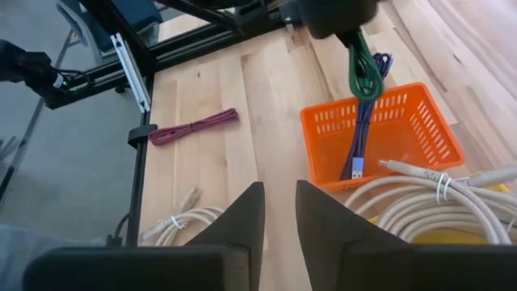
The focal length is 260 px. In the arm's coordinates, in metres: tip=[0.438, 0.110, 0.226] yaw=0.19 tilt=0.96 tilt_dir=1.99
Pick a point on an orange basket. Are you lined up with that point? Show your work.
Orange basket: pixel (409, 136)
Spot straight below the gripper: (328, 269)
Gap right in the picture ~ 0.127 m
Gap up in the picture ~ 0.155 m
Picture right, in the arm's axes = (cos(yaw), sin(yaw)) = (cos(0.19), sin(0.19)) = (0.982, 0.189)
Picture up, in the arm's axes = (-sin(yaw), cos(yaw)) = (-0.189, 0.982)
Move = gap right * picture right + gap up * picture up = 0.127 * (0.982, 0.189) + 0.155 * (-0.189, 0.982) = (0.095, 0.176) m
Goal = tip + move = (0.438, 0.110) + (0.095, 0.176) = (0.533, 0.286) m
Length of the move = sqrt(0.095**2 + 0.176**2) = 0.200 m
Lined up (within 0.02 m)? 0.200 >= 0.02, so no
